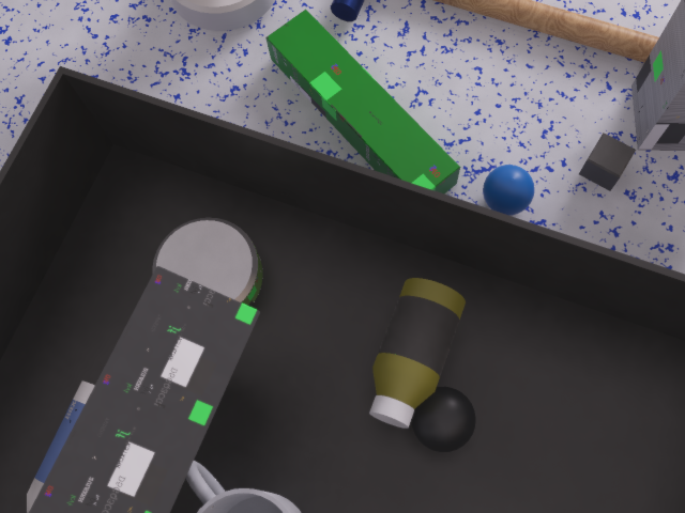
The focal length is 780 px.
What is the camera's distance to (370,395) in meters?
0.620

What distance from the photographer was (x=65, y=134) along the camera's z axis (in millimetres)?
623

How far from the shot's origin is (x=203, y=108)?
0.713m

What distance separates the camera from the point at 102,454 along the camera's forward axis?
402mm

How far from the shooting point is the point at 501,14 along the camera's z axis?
0.710 metres

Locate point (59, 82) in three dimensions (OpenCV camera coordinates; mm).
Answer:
(-212, -130, 591)

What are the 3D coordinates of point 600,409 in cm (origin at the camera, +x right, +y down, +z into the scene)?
(20.3, 12.1, 60.7)

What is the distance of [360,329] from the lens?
2.090 feet

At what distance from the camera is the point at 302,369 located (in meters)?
0.629

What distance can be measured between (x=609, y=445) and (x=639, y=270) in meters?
0.153

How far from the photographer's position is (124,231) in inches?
26.56

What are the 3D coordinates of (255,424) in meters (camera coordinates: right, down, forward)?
(-0.069, 0.133, 0.617)

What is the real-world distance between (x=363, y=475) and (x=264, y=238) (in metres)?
0.212

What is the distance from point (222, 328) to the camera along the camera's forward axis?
1.431 feet

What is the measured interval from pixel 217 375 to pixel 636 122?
17.94 inches

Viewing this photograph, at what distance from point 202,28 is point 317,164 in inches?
9.82

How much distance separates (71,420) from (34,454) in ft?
0.227
